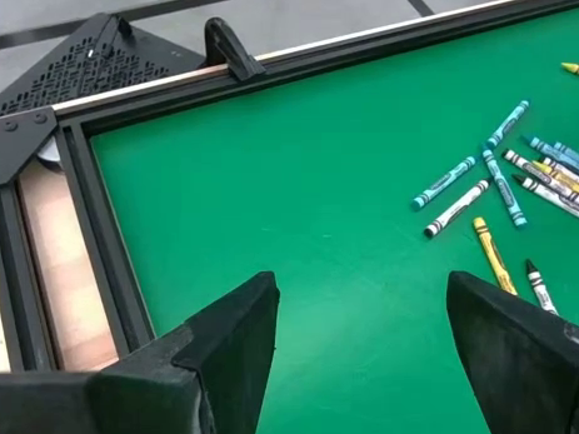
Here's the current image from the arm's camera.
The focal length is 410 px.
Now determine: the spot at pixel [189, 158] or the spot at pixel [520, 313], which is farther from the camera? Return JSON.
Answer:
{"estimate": "spot at pixel [189, 158]"}
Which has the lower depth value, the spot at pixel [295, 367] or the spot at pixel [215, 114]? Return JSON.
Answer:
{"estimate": "spot at pixel [295, 367]"}
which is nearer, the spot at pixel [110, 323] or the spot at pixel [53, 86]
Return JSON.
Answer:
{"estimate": "spot at pixel [110, 323]"}
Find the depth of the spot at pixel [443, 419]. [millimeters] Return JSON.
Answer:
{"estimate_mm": 232}
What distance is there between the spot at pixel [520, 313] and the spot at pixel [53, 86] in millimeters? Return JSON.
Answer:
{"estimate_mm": 657}
